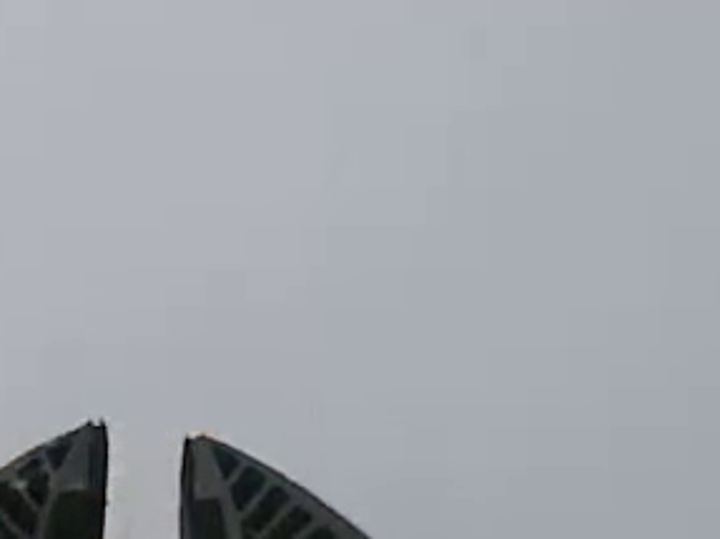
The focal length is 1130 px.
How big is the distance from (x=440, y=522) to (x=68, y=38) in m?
0.294

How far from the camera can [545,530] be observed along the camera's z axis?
48.1cm

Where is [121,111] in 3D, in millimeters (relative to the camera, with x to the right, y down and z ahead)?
(-117, -78, 544)

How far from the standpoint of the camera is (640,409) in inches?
18.49

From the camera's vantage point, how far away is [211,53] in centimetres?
53.0

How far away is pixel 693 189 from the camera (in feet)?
1.520

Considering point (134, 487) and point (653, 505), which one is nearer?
point (653, 505)

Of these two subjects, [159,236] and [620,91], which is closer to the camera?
[620,91]

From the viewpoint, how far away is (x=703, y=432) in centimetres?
46.2

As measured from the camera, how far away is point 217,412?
526 millimetres

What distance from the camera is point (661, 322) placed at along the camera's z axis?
0.467 meters

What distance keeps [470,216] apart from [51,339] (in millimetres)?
219

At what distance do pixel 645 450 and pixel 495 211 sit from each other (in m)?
0.112

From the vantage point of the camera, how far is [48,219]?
556 millimetres

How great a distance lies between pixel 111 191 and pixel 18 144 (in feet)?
0.200

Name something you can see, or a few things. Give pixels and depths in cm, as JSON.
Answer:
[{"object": "white wall", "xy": [407, 76], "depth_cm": 50.0}]

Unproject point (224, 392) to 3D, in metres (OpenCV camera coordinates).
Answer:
(-0.063, 0.057, 0.525)
